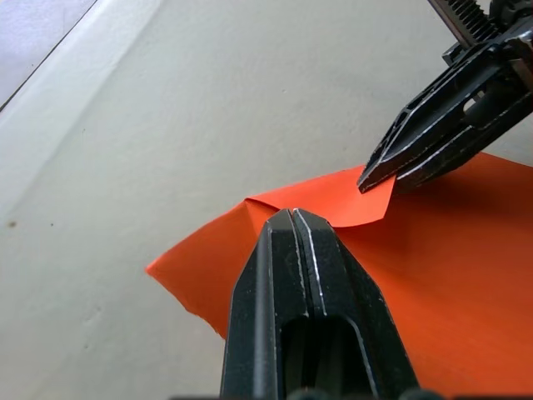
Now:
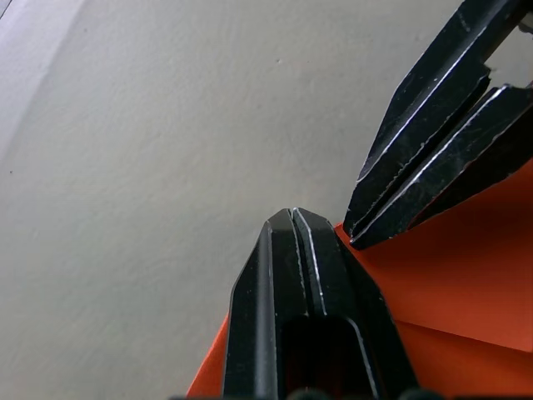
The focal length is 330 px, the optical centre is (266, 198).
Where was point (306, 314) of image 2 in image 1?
on the gripper
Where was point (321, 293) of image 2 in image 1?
on the gripper
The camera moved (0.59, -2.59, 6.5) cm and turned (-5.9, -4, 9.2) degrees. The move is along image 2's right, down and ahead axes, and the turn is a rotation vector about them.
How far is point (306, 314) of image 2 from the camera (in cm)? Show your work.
In image 1: it moves with the camera, so can't triangulate
Depth by eye ~ 5.7 cm
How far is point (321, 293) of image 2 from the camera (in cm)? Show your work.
In image 1: it moves with the camera, so can't triangulate
Depth by eye ~ 6.0 cm
